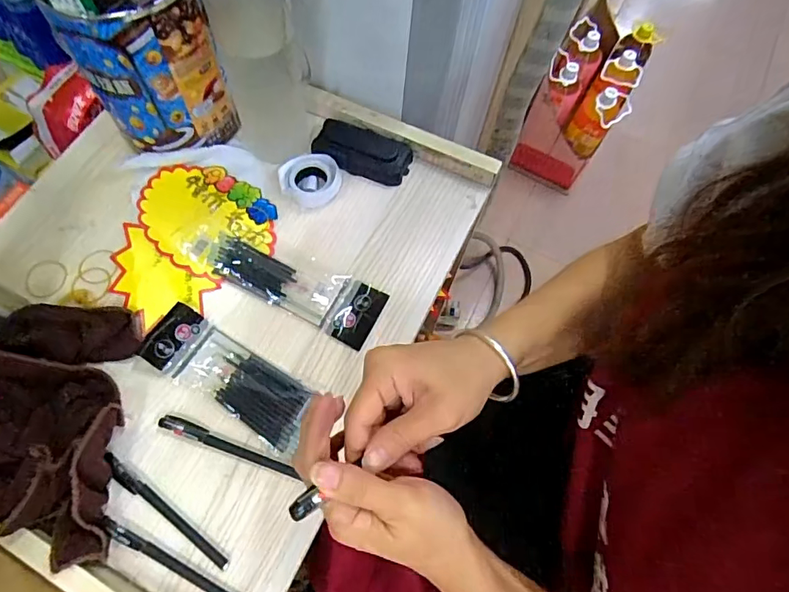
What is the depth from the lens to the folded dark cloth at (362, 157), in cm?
54.9
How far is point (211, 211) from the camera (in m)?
0.519
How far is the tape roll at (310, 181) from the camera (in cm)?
53.5
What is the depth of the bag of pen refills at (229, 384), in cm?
45.8
